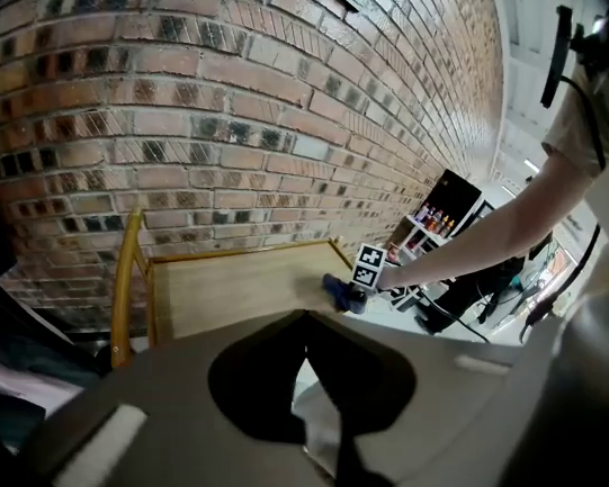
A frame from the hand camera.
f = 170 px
From the viewpoint of this photo, the cloth near (340, 290) is 52.0 cm away.
The distance between the camera and the spot at pixel (395, 318) comes out to 143.0 cm.
Measured from the camera, the spot at pixel (438, 285) is 209.7 cm away.
The depth of the spot at pixel (430, 159) minus the depth of the spot at pixel (185, 259) comes out to 43.0 cm.
The spot at pixel (166, 322) has a depth from the camera of 29.0 cm.
The spot at pixel (323, 182) is at a depth of 56.4 cm.
A straight line from the cloth near (340, 290) to the spot at pixel (323, 182) would be 36.5 cm long.
The spot at pixel (382, 144) sits 56.1 cm from the camera.
